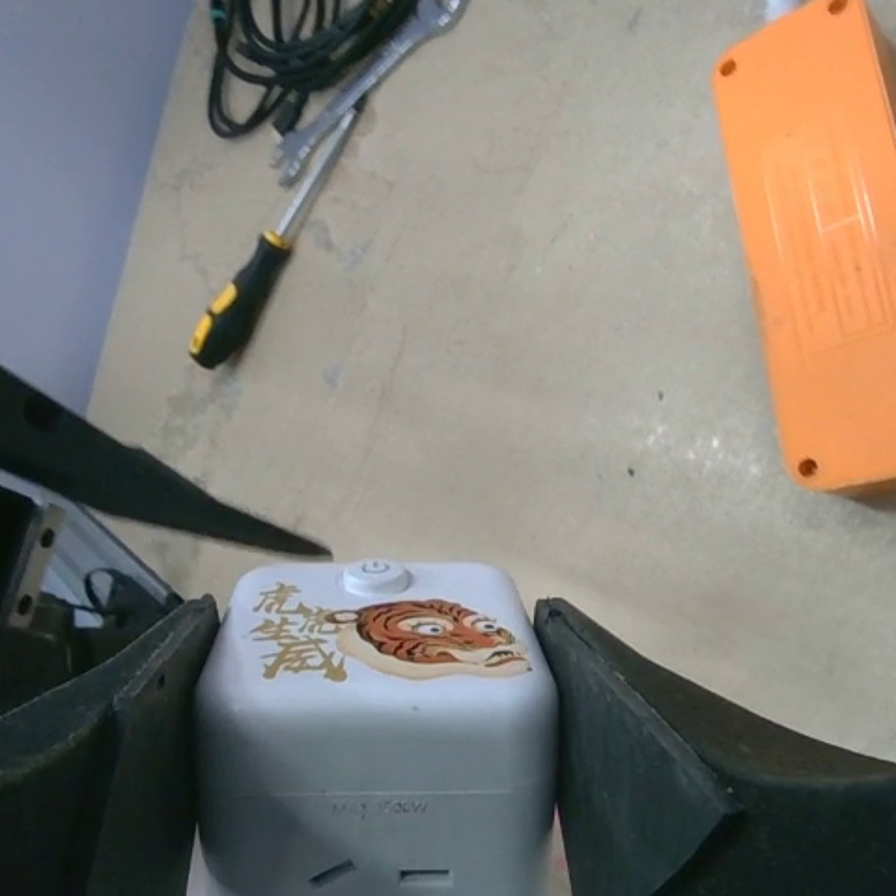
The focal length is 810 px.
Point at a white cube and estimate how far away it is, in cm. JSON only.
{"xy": [378, 689], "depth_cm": 10.8}
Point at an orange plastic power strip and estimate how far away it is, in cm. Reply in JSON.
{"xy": [883, 424], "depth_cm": 23.0}
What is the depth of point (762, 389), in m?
0.287
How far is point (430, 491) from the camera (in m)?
0.401
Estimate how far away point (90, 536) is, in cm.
67.1
